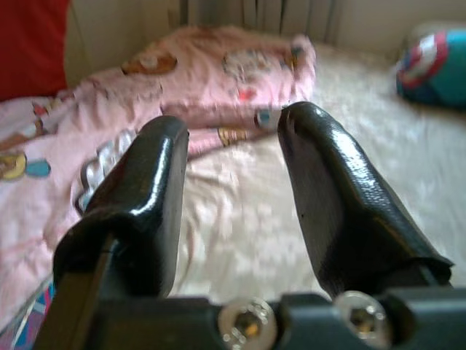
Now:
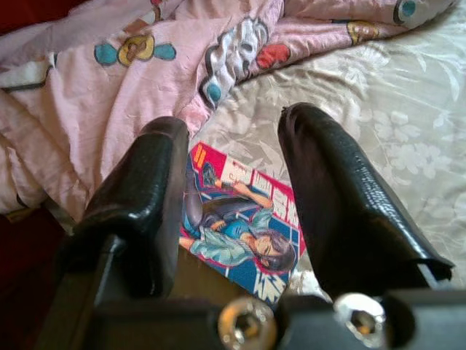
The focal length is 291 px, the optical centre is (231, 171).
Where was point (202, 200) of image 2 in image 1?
hidden
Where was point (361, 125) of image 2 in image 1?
[233, 221]
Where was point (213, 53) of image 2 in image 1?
[90, 167]
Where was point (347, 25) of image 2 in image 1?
[218, 130]
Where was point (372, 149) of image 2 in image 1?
[242, 243]
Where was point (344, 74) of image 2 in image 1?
[218, 175]
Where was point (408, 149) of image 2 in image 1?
[272, 239]
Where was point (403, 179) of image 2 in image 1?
[269, 267]
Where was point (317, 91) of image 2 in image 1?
[194, 192]
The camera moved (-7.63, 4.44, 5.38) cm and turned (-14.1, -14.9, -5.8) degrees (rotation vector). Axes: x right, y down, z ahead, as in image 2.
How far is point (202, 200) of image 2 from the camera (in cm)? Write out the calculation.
Match in image 1: hidden, so can't triangulate
Depth ≈ 40.4 cm
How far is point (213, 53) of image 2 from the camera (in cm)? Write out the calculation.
Match in image 1: (90, 167)
Lens distortion: small
With the camera's turn undone = (90, 167) rotated by (14.1, 14.9, 5.8) degrees = (176, 87)
Shift in x = 176 - 213 = -37 px
Pixels from centre = 176 - 231 = -55 px
Depth = (focal length × move right - pixels from centre × move ahead) / shift = (291 × (-7.63) - (-55) × 5.38) / (-37) = (-2220.33 - (-295.9)) / (-37) = -1924.43 / (-37) = 52.0 cm
